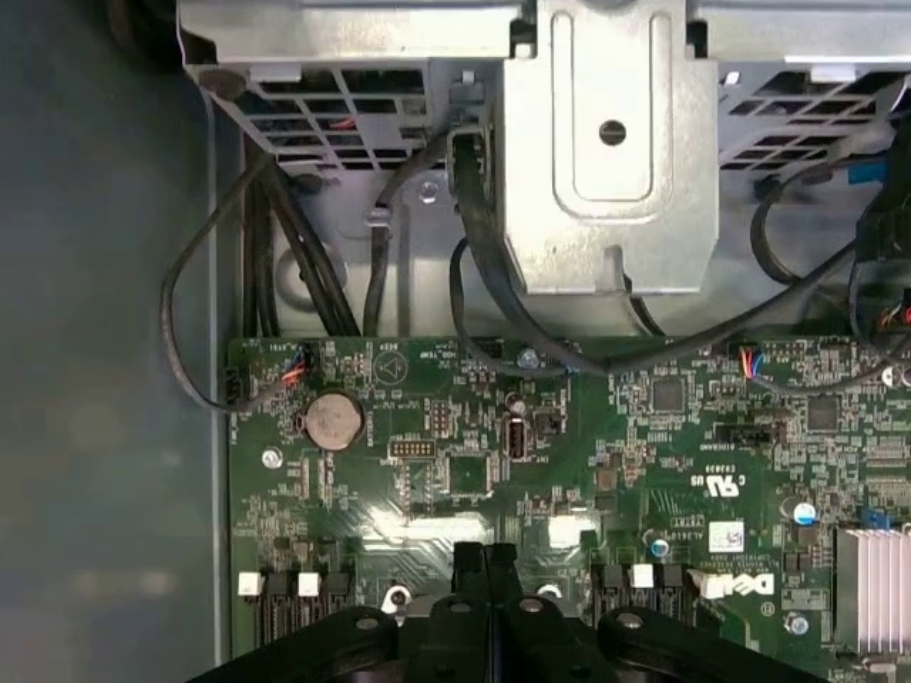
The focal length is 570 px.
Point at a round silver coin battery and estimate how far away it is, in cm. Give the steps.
Position in the image: (336, 421)
Edges: (313, 441), (355, 400)
Apparent size = sqrt((355 - 313)**2 + (441 - 400)**2) = 59 px
Real size ~ 2.1 cm
Distance from the camera = focal length * real size / apparent size = 570 * 2.1 / 59 = 20.3 cm
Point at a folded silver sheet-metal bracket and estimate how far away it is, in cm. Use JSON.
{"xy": [612, 143], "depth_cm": 12.6}
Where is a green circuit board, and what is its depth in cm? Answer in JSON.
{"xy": [469, 485], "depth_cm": 20.8}
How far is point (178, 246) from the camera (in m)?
0.176
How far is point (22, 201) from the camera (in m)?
0.109
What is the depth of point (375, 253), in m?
0.221
